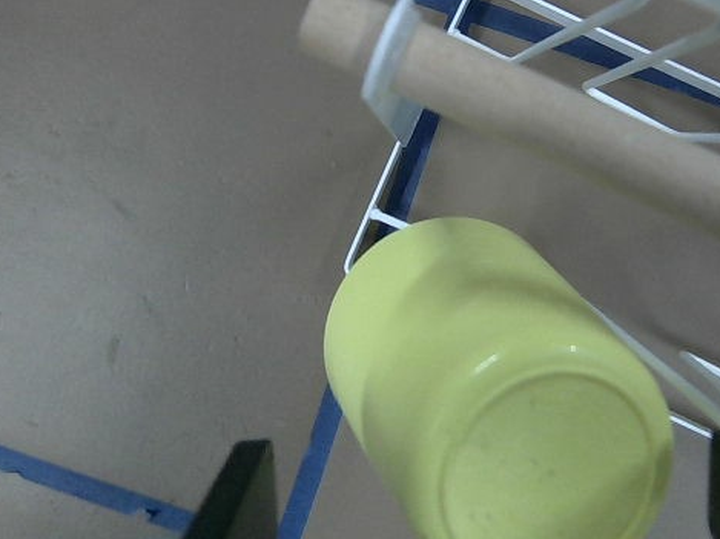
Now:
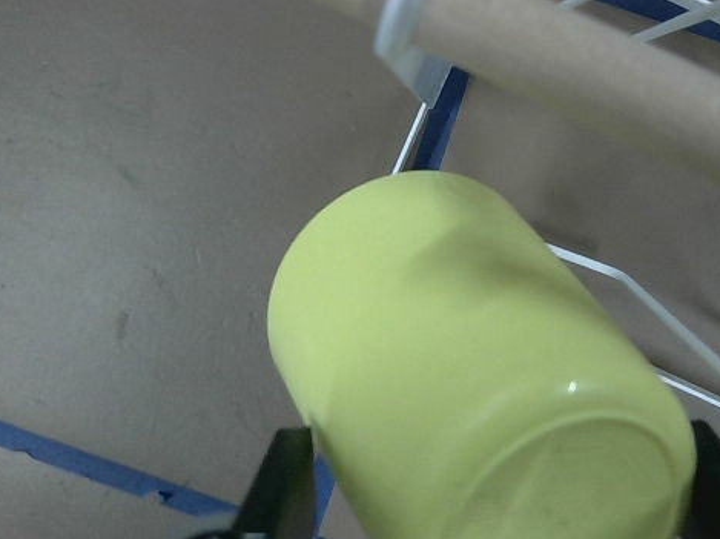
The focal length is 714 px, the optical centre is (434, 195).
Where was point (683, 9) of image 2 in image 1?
[629, 58]
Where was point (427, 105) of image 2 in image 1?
[401, 143]
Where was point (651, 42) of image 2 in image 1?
[601, 87]
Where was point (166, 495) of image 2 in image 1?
[153, 512]
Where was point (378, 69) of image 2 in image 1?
[356, 110]
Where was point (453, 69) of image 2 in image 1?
[424, 111]
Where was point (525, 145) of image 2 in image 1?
[490, 179]
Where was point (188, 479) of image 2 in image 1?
[173, 497]
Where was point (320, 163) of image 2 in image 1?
[302, 196]
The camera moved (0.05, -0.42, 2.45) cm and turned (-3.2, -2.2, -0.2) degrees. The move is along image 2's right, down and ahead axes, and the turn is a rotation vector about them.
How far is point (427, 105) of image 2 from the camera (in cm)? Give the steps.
Same point in image 1: (401, 143)
Lens distortion: small
Without the rotation = (401, 143) rotated by (3.2, 2.2, 0.2) degrees = (429, 103)
Shift in x = 429 - 427 = 2 px, too small to triangulate
Estimated depth ~ 26.6 cm
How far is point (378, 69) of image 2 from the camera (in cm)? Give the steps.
Same point in image 1: (356, 110)
Lens distortion: small
Without the rotation = (356, 110) rotated by (3.2, 2.2, 0.2) degrees = (383, 69)
Shift in x = 383 - 378 = 5 px, too small to triangulate
Estimated depth ~ 27.0 cm
